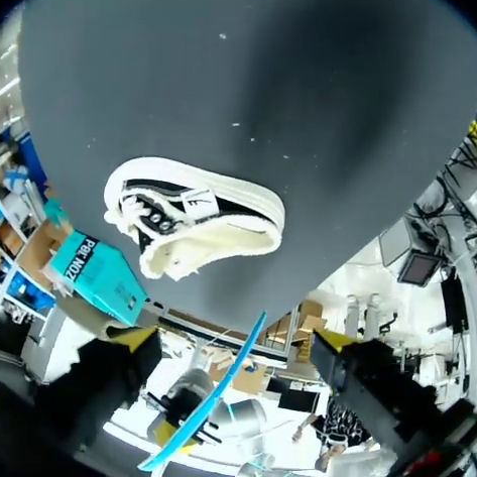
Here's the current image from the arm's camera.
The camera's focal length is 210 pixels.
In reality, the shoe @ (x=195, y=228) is 14.3 cm wide.
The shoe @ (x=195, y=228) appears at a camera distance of 20.8 cm.
